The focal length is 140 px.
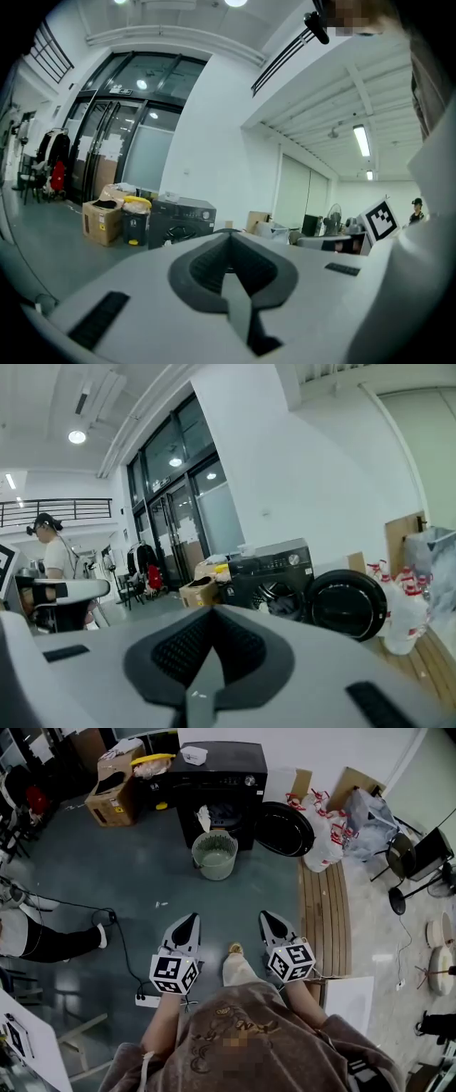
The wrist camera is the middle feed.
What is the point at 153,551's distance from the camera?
3.315 m

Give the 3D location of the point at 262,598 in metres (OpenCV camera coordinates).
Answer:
(0.287, 0.424, 1.111)

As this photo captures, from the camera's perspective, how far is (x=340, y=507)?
4.291 ft

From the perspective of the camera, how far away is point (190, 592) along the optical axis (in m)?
1.808

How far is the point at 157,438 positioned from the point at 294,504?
3941 millimetres

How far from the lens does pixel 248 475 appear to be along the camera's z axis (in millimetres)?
1718

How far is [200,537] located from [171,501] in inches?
47.26

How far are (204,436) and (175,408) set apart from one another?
1439 millimetres

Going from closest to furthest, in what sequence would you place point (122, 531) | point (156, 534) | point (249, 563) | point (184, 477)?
point (249, 563), point (184, 477), point (156, 534), point (122, 531)

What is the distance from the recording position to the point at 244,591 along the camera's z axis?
1.060 meters

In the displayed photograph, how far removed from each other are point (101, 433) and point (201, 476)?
3728mm

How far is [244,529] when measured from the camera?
1.898 meters

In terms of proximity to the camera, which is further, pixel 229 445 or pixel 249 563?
pixel 229 445

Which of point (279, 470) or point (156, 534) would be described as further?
point (156, 534)

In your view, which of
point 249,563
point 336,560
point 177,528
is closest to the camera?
point 249,563

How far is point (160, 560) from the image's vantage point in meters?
3.357

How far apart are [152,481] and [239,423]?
2.842 m

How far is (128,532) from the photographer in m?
3.620

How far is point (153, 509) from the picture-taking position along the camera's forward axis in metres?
3.310

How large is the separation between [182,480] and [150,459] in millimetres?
1764

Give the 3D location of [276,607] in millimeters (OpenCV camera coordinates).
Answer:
(389, 484, 1054)

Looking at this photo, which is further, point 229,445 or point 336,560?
point 229,445

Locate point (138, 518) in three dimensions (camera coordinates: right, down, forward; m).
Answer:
(-2.797, -0.856, 3.804)
